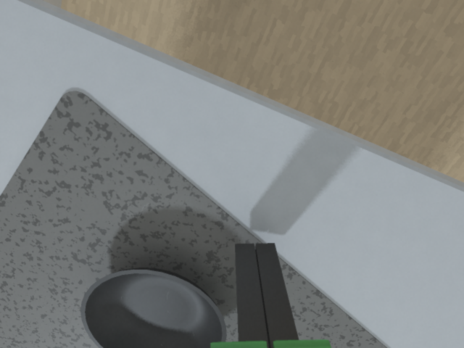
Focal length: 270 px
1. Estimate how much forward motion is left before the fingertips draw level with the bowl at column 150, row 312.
0.009 m.
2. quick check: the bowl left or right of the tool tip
Left.
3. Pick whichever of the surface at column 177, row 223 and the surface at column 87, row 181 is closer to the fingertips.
The surface at column 177, row 223.
